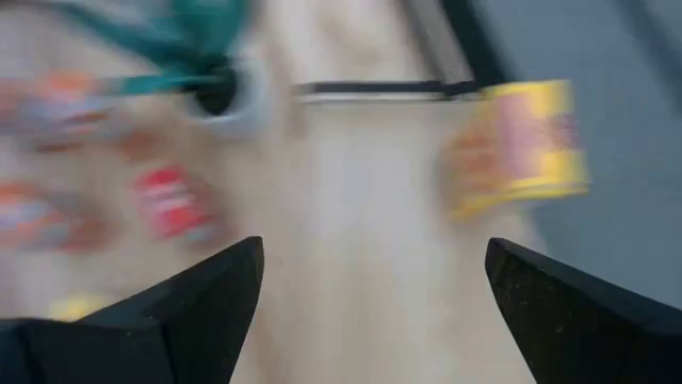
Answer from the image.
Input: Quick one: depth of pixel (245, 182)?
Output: That's 47.9 cm.
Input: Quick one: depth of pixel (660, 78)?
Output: That's 126.0 cm.
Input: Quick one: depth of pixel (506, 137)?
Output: That's 23.0 cm.
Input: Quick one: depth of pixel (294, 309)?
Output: That's 44.2 cm.
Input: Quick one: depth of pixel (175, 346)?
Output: That's 5.9 cm.
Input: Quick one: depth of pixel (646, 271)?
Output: That's 110.4 cm.
